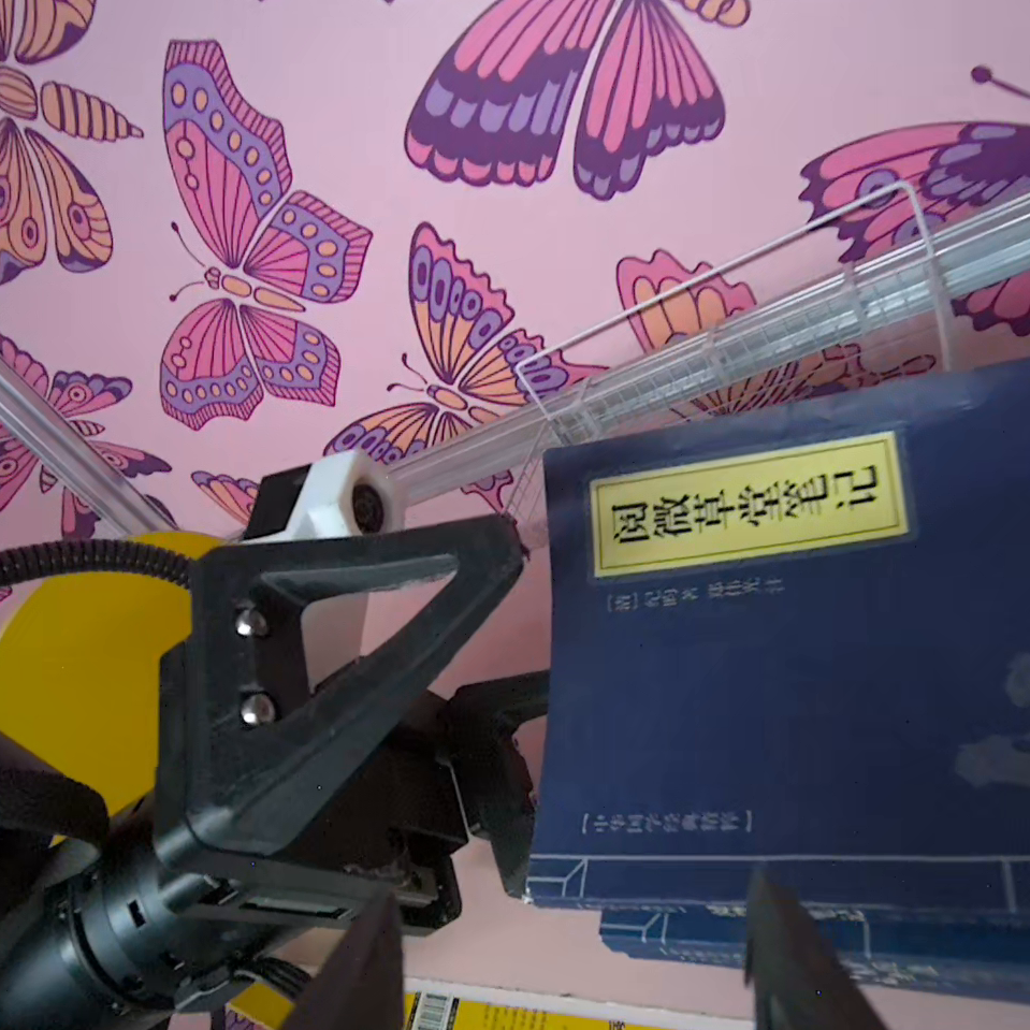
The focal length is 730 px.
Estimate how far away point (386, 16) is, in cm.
42.8
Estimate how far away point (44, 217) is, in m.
0.585
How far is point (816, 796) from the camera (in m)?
0.161
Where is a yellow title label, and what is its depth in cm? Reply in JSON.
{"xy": [810, 496], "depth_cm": 19.4}
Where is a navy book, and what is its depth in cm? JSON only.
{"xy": [989, 644], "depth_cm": 15.8}
